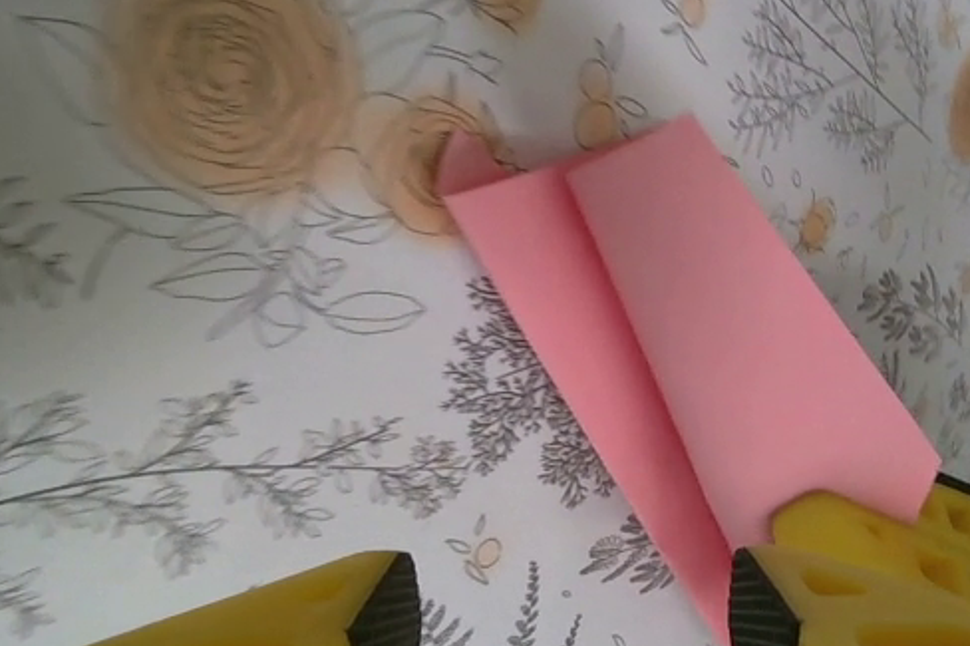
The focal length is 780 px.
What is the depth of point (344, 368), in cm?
14.8
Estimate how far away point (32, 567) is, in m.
0.119
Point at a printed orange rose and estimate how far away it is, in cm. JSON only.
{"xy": [237, 84], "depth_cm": 12.5}
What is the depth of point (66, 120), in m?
0.110
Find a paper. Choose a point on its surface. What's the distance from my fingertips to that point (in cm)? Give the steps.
Where the fingertips would meet: at (574, 582), depth ≈ 9.4 cm
Paper: at (708, 372), depth ≈ 16.7 cm
Forward = object depth − fingertip depth = 16.7 − 9.4 = 7.3 cm
Right of the fingertips ≈ 3.0 cm
Down from the fingertips ≈ -1.9 cm
Distance = √(forward² + right² + down²) = √(7.3² + 3.0² + (-1.9)²) = 8.1 cm
